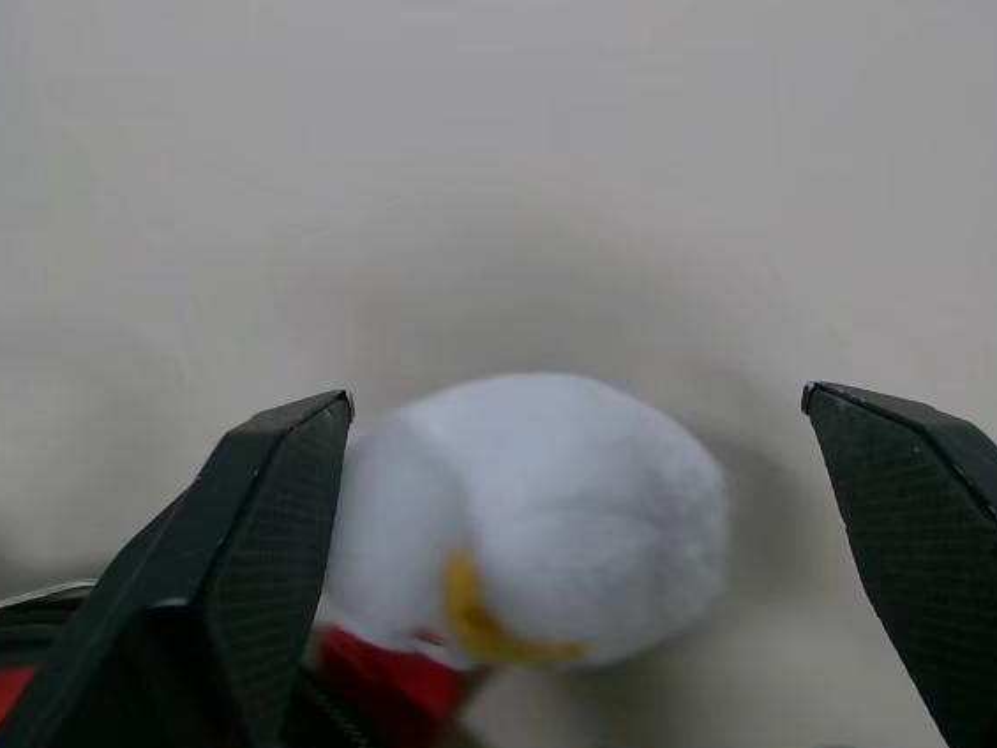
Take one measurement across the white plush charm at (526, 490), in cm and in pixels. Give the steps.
Physical size ~ 4.4 cm
Edge pixels: (526, 374), (526, 665)
Apparent size = 665 - 374 = 291 px
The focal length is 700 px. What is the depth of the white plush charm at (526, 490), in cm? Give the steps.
Distance = focal length * physical size / apparent size = 700 * 4.4 / 291 = 10.6 cm
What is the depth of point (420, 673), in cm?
10.8
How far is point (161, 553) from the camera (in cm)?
6.2
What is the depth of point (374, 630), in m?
0.100
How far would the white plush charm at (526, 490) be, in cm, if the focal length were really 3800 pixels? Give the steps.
Distance = focal length * physical size / apparent size = 3800 * 4.4 / 291 = 57.5 cm
